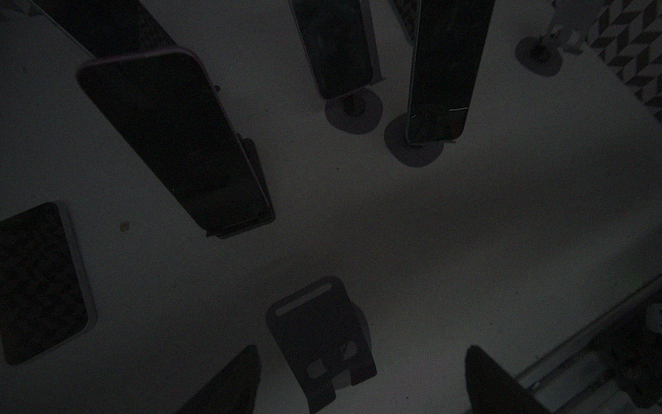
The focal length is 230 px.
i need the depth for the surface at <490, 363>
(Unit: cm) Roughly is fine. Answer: Around 8 centimeters.
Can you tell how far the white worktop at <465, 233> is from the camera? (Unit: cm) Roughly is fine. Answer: Around 30 centimeters.
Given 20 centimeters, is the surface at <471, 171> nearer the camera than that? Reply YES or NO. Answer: NO.
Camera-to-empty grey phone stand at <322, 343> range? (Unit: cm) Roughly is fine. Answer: Around 18 centimeters.
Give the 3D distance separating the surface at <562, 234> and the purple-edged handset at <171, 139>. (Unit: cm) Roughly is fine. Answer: Around 45 centimeters.
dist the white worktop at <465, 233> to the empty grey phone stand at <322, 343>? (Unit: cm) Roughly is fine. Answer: Around 22 centimeters.
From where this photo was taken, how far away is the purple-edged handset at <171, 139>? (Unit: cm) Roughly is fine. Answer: Around 18 centimeters.
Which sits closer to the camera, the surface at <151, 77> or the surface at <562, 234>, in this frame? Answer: The surface at <151, 77>.
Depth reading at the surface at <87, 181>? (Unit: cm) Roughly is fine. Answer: Around 28 centimeters.
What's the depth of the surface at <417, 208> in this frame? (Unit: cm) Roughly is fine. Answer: Around 31 centimeters.
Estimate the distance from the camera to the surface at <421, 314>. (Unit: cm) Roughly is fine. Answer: Around 27 centimeters.
